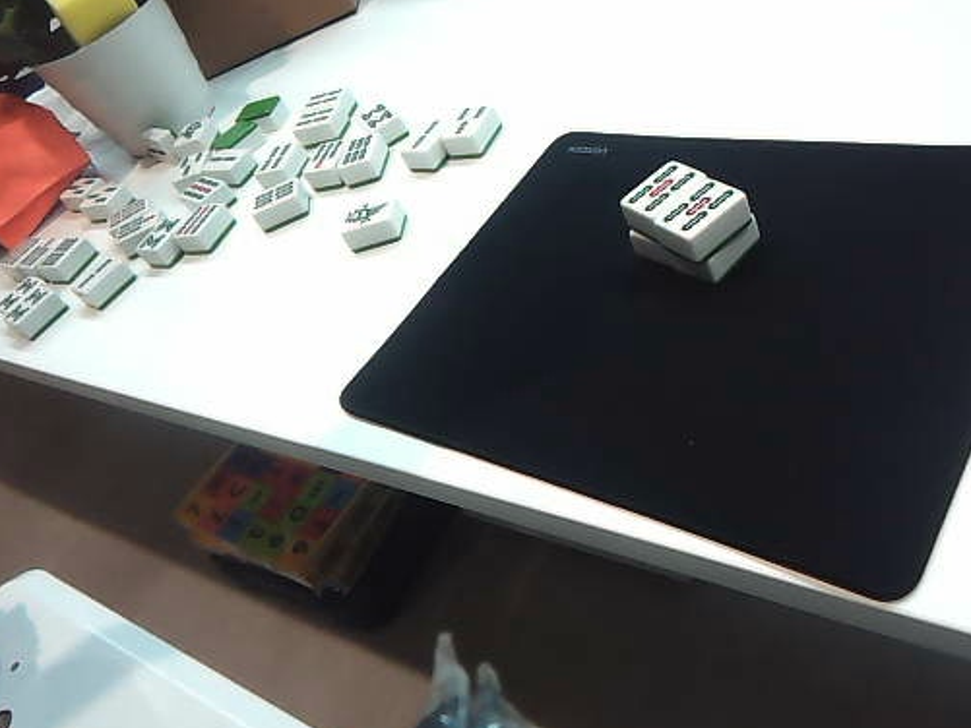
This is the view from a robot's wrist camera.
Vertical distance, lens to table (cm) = 34.8
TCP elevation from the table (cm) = 26.4
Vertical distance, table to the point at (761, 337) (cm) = 0.0
